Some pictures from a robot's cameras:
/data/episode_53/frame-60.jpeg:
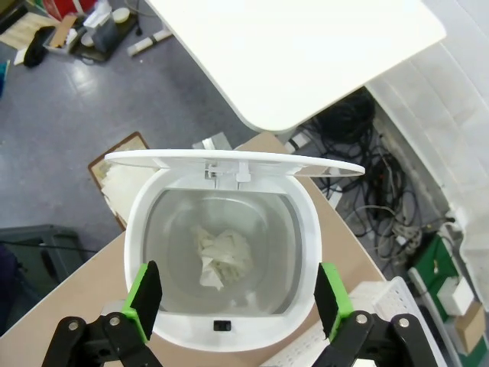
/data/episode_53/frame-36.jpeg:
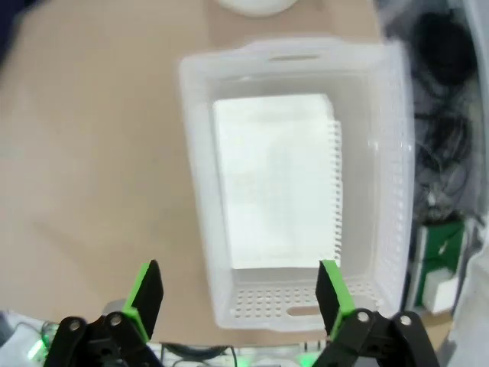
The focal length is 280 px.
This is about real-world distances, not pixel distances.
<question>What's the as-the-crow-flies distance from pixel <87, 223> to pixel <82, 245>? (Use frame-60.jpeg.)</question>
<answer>About 3.9 inches.</answer>
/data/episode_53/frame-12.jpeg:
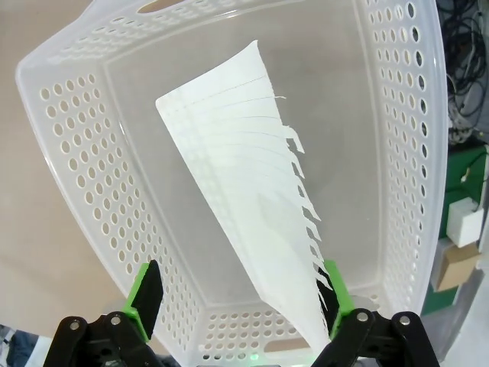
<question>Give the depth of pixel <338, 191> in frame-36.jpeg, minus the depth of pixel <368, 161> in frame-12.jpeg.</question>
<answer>4.9 inches.</answer>
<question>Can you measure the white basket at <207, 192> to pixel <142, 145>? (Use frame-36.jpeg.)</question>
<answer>About 4.8 inches.</answer>
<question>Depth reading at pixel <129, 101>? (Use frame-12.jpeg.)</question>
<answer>About 7.3 inches.</answer>
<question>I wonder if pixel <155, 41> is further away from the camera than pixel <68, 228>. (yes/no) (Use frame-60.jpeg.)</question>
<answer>Yes.</answer>
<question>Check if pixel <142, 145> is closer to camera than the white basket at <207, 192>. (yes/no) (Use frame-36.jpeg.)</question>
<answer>No.</answer>
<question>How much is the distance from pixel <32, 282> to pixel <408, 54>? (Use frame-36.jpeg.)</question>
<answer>About 60.0 inches.</answer>
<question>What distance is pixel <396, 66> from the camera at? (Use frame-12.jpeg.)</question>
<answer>About 5.0 inches.</answer>
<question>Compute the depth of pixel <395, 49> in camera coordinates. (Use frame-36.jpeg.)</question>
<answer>About 8.3 inches.</answer>
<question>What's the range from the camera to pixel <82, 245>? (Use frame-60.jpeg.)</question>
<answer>About 43.0 inches.</answer>
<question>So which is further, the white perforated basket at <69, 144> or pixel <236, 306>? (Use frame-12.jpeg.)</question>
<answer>Pixel <236, 306>.</answer>
